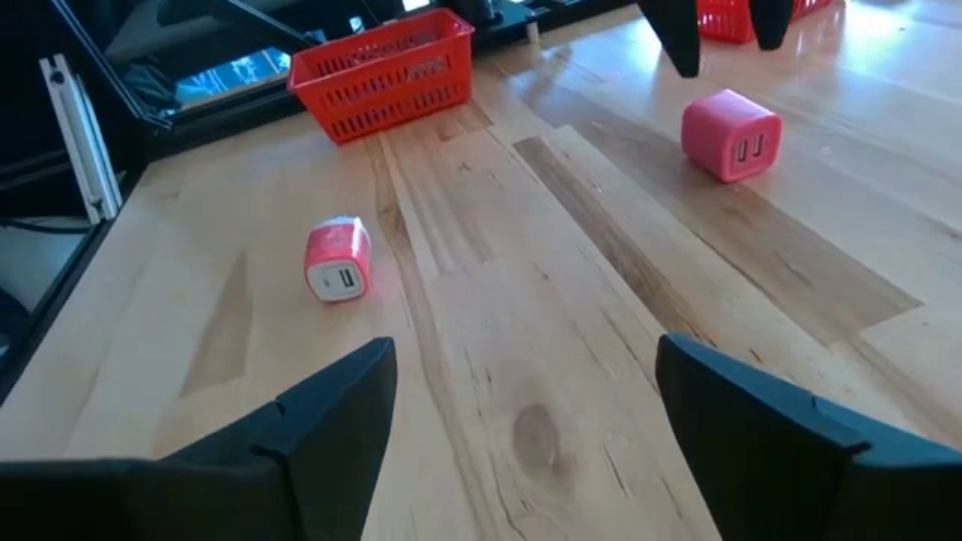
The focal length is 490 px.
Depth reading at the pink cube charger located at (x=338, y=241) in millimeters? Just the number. 246
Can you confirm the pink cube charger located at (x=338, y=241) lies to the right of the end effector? No.
